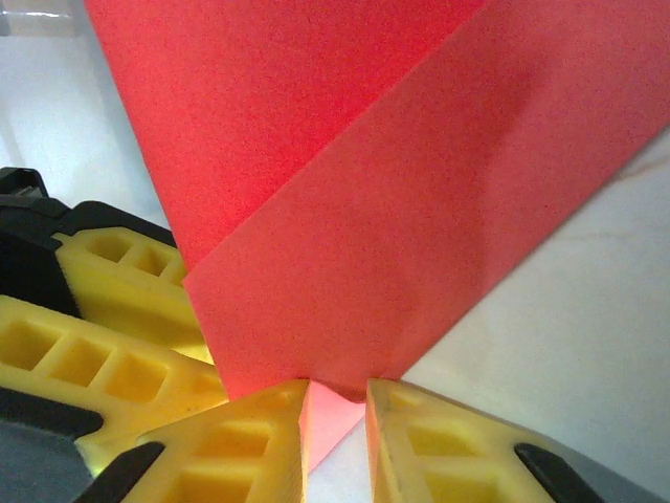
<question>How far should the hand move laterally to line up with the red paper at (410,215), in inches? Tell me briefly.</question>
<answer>Around 0.5 in right.</answer>
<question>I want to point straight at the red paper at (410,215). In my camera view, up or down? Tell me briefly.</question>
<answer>The answer is up.</answer>
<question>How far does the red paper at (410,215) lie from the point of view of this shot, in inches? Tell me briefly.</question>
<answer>About 2.7 in.</answer>
